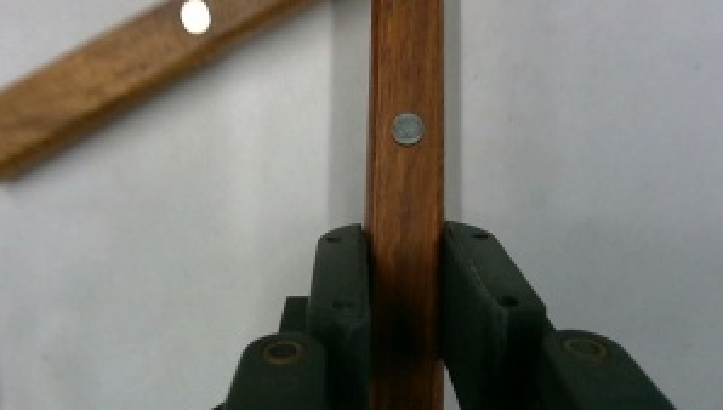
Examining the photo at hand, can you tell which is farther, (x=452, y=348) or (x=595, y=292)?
(x=595, y=292)

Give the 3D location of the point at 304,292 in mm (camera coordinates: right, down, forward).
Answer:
(-13, 20, 117)

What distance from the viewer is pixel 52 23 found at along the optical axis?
0.399 ft

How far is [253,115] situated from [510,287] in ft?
0.235

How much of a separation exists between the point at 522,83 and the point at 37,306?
0.122 m

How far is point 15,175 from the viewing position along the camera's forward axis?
0.121 meters

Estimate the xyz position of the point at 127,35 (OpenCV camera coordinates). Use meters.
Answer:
(-0.048, -0.035, 0.110)

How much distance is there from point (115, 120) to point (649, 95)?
0.118 metres

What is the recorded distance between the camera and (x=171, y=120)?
12.0cm

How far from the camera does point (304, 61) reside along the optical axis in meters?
0.118

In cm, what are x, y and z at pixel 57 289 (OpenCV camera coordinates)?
(-7.1, 2.0, 12.1)

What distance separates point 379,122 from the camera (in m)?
0.087

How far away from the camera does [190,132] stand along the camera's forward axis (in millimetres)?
119

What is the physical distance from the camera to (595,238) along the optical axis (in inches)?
4.50

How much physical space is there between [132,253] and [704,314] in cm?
12.8

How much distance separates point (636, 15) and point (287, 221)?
3.46 inches

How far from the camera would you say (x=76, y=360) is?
120 millimetres

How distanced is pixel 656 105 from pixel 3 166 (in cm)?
14.1

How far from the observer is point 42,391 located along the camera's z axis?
120 millimetres

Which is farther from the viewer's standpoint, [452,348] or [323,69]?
[323,69]

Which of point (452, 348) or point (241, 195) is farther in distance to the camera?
point (241, 195)
